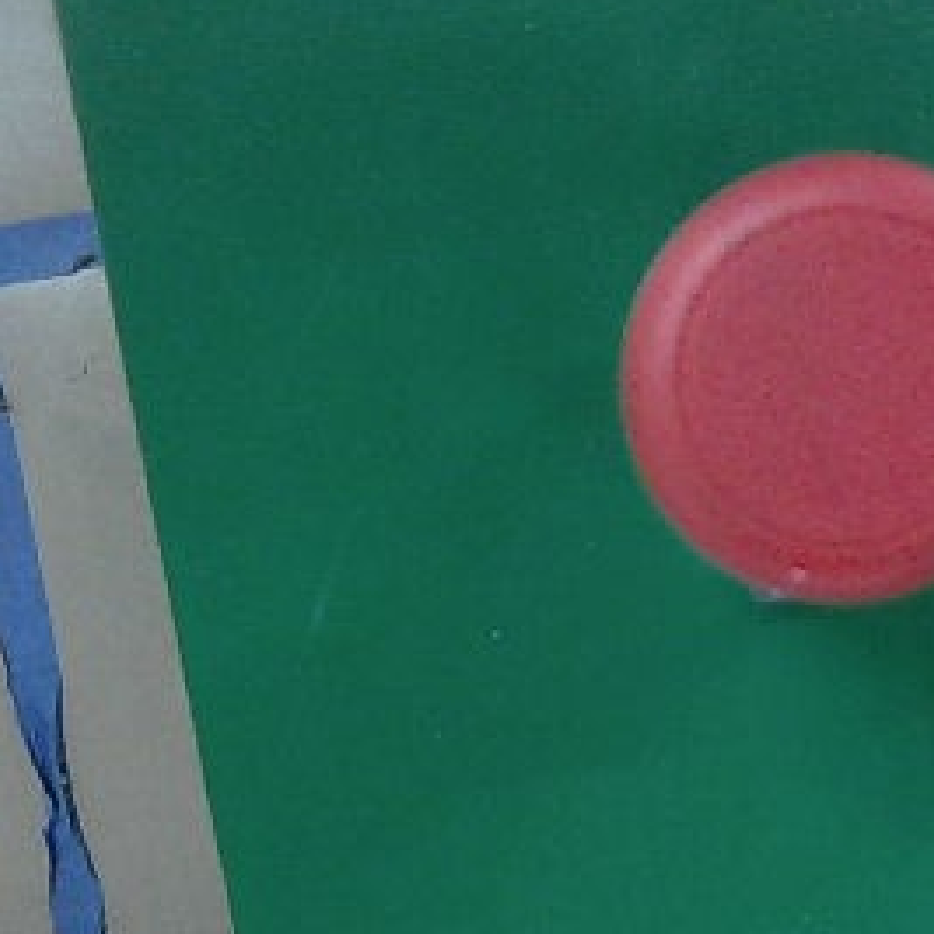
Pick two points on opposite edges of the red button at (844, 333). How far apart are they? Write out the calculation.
True size ≈ 4.8 cm
Edges: (844, 155), (844, 603)
Size in pixels = 603 − 155 = 448 px
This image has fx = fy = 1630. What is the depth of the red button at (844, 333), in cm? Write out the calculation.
Distance = focal length × true size ÷ size in pixels = 1630 × 4.8 ÷ 448 = 17.5 cm
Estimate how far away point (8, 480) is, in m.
0.281
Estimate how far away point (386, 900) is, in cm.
21.8
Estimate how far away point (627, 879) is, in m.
0.220
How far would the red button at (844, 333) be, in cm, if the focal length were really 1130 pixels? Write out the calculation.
Distance = focal length × true size ÷ size in pixels = 1130 × 4.8 ÷ 448 = 12.1 cm
